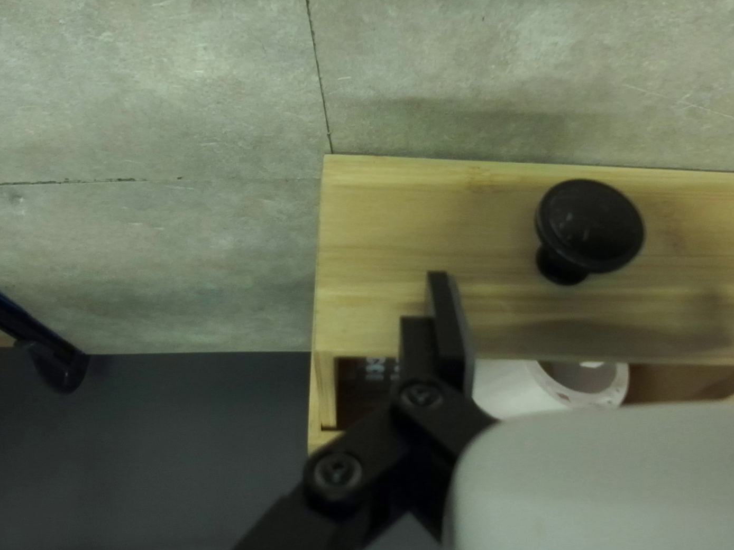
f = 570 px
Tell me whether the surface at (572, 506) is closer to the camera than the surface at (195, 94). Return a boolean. True
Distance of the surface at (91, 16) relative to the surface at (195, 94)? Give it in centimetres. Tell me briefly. About 5.6 centimeters, straight-line.
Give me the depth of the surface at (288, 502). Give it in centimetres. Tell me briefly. Close to 9.5 centimeters.
